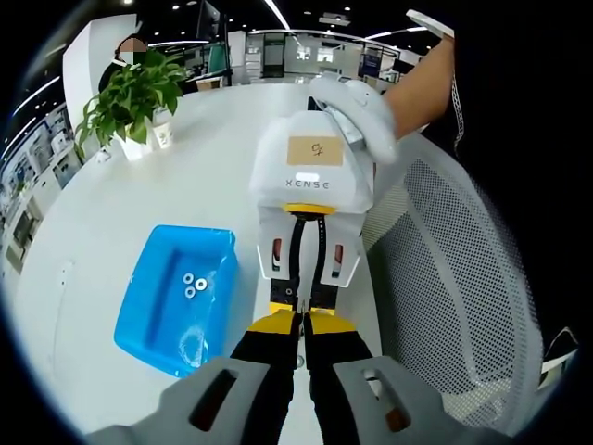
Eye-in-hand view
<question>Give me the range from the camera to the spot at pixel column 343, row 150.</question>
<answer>around 8.5 cm</answer>
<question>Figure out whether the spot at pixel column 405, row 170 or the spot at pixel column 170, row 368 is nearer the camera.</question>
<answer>the spot at pixel column 170, row 368</answer>
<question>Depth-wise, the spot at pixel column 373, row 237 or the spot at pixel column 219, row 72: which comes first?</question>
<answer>the spot at pixel column 373, row 237</answer>
